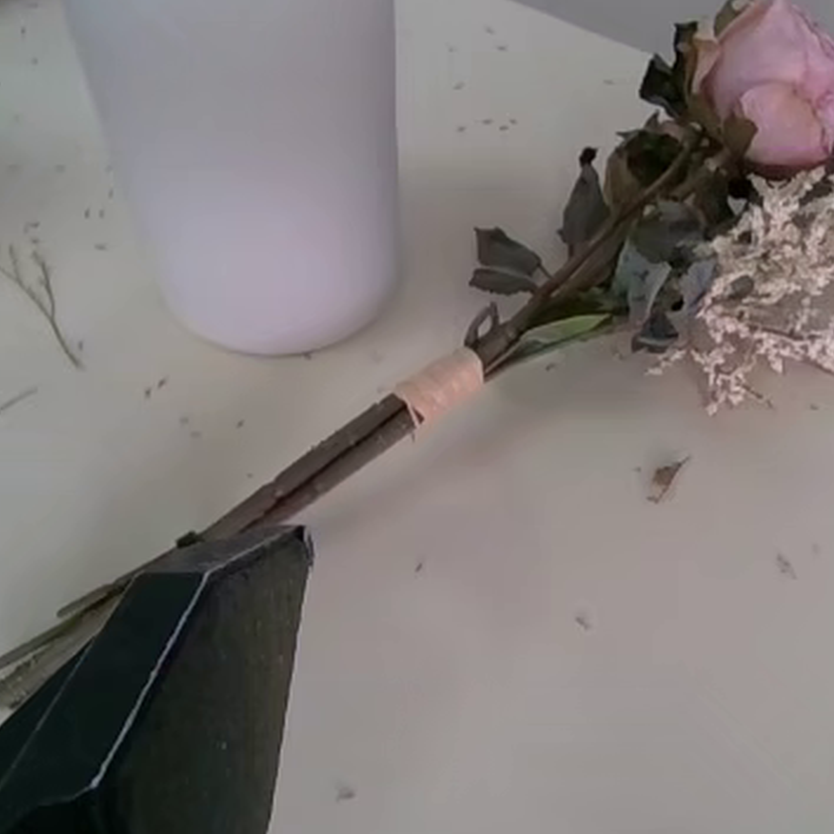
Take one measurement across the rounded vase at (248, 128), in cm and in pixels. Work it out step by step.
Physical size ≈ 7.1 cm
Edges: (104, 128), (394, 128)
Size in the image = 394 − 104 = 290 px
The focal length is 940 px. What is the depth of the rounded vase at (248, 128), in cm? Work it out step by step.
Depth = focal length × physical size ÷ size in the image = 940 × 7.1 ÷ 290 = 23.0 cm
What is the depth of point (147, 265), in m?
0.292
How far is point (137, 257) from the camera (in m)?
0.294
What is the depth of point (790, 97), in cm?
22.7
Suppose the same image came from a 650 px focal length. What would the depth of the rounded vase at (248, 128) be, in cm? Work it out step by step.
Depth = focal length × physical size ÷ size in the image = 650 × 7.1 ÷ 290 = 15.9 cm
